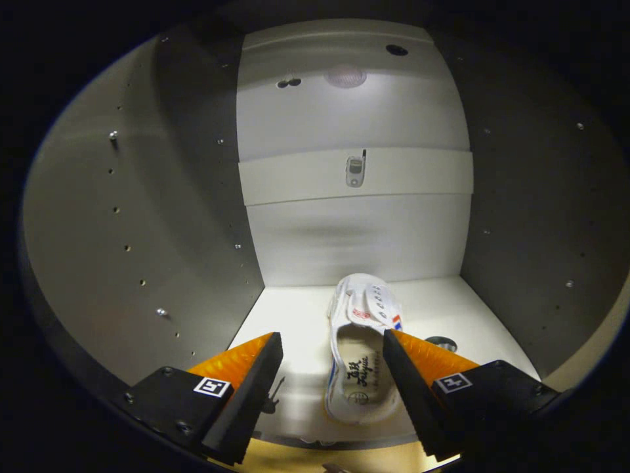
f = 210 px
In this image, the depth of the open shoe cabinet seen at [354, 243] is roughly 310 millimetres.
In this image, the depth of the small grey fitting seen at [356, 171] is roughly 271 millimetres.
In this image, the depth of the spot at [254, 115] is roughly 259 millimetres.
